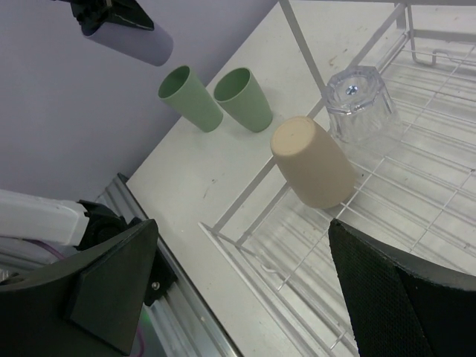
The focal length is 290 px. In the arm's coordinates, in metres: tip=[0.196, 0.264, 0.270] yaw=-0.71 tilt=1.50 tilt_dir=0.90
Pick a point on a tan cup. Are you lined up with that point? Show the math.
Tan cup: pixel (314, 166)
Going straight down, the gripper lands at: (363, 309)
Offset right in the image ≈ 0.008 m (measured parallel to the ground, though from here the point appears left of the landing spot)
Offset up in the image ≈ 0.119 m
Image right, in the arm's axes = (cos(yaw), sin(yaw)) = (cos(-0.71), sin(-0.71)) = (0.758, -0.652)
Image up, in the arm's axes = (-sin(yaw), cos(yaw)) = (0.652, 0.758)
Move = offset right × image right + offset up × image up = 0.008 × (0.758, -0.652) + 0.119 × (0.652, 0.758) = (0.084, 0.085) m
Goal = tip + move = (0.196, 0.264) + (0.084, 0.085) = (0.280, 0.349) m
Distance to move = √(0.084² + 0.085²) = 0.120 m
Lined up (within 0.02 m)? 0.120 ≥ 0.02, so no
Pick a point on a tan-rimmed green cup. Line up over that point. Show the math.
Tan-rimmed green cup: pixel (245, 100)
Going straight down, the gripper lands at: (363, 309)
Offset right in the image ≈ -0.095 m
Offset up in the image ≈ 0.322 m
Image right, in the arm's axes = (cos(yaw), sin(yaw)) = (cos(-0.71), sin(-0.71)) = (0.758, -0.652)
Image up, in the arm's axes = (-sin(yaw), cos(yaw)) = (0.652, 0.758)
Move = offset right × image right + offset up × image up = -0.095 × (0.758, -0.652) + 0.322 × (0.652, 0.758) = (0.138, 0.306) m
Goal = tip + move = (0.196, 0.264) + (0.138, 0.306) = (0.334, 0.570) m
Distance to move = √(0.138² + 0.306²) = 0.336 m
Lined up to begin with (within 0.02 m)? 0.336 ≥ 0.02, so no
